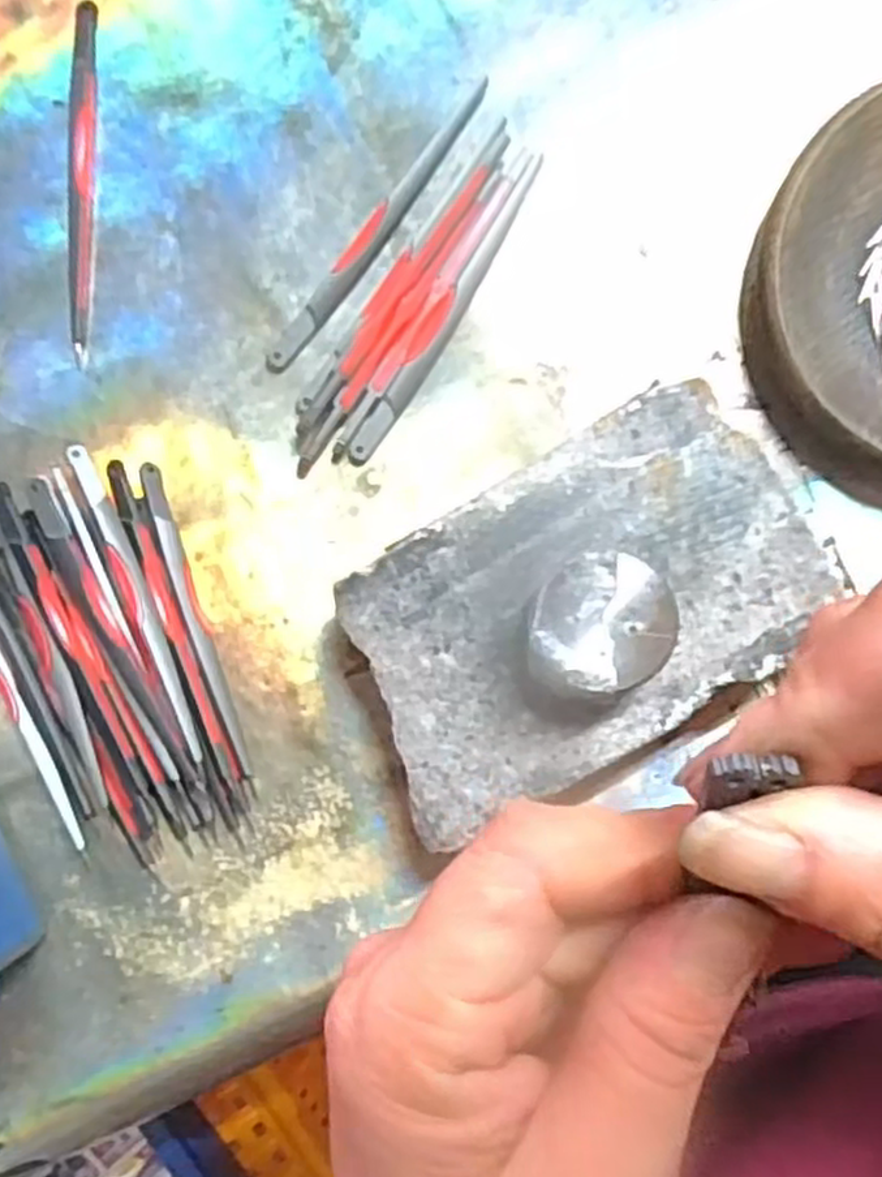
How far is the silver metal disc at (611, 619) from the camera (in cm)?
23.5
